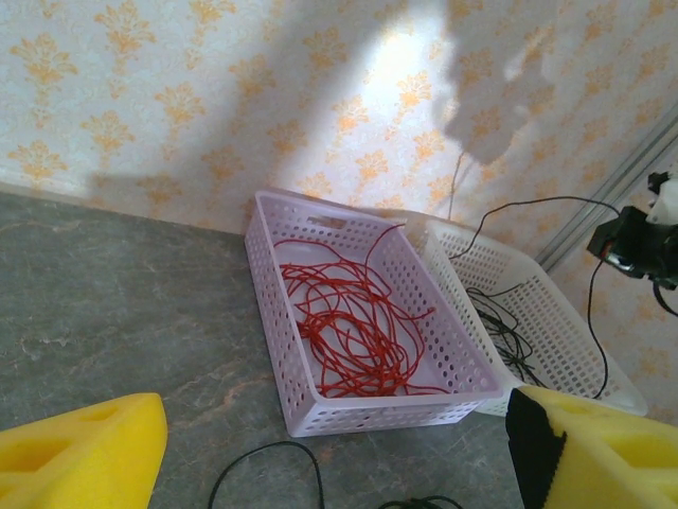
From the viewpoint of this photo, the spot at (341, 227) is 673 mm away.
The spot at (550, 172) is farther from the camera than the spot at (124, 223) by 205 mm.
By my estimate, the spot at (524, 133) is 677 mm from the camera.
In the depth comparison of the spot at (555, 469) and the spot at (217, 419), the closer one is the spot at (555, 469).
The depth of the spot at (201, 427) is 383 mm.
